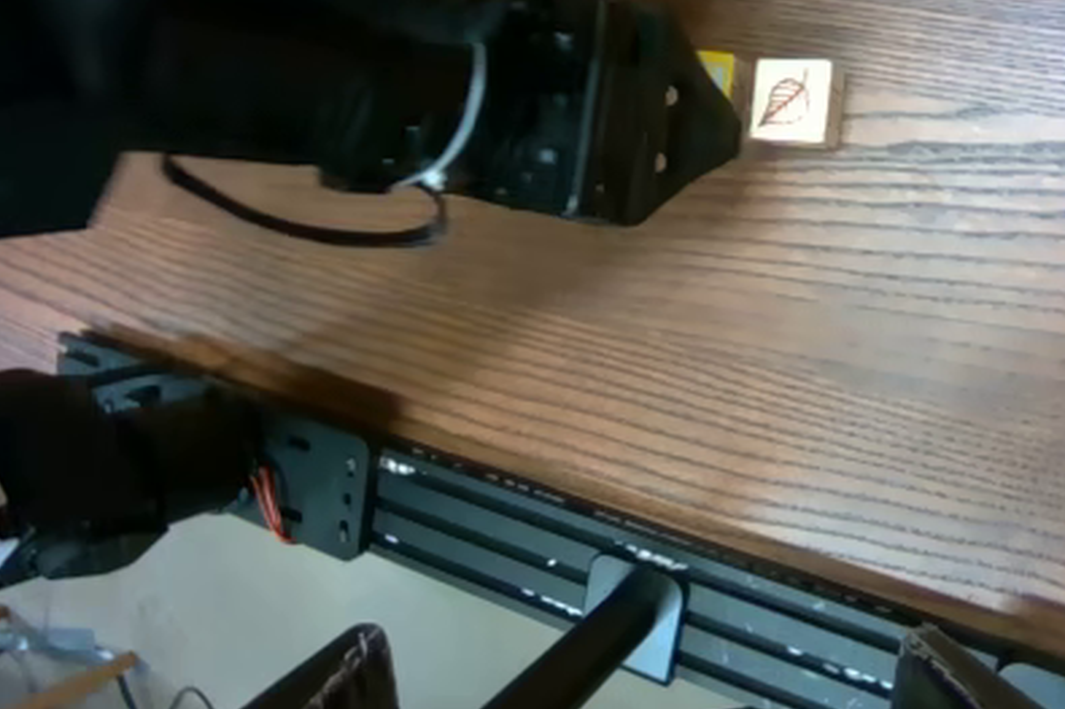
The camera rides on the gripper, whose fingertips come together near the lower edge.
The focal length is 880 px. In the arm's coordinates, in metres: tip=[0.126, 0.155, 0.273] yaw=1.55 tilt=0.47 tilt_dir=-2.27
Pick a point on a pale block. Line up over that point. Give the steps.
Pale block: at (794, 114)
Going straight down, the gripper lands at: (901, 352)
Gap right in the image ≈ -0.041 m
Gap up in the image ≈ 0.093 m
Image right, in the arm's axes = (cos(yaw), sin(yaw)) = (cos(1.55), sin(1.55)) = (0.021, 1.000)
Image up, in the arm's axes = (-sin(yaw), cos(yaw)) = (-1.000, 0.021)
Move = gap right × image right + gap up × image up = -0.041 × (0.021, 1.000) + 0.093 × (-1.000, 0.021) = (-0.094, -0.039) m
Goal = tip + move = (0.126, 0.155) + (-0.094, -0.039) = (0.032, 0.116) m
Distance to move = √((-0.094)² + (-0.039)²) = 0.102 m
Lined up already (within 0.02 m)? 0.102 ≥ 0.02, so no
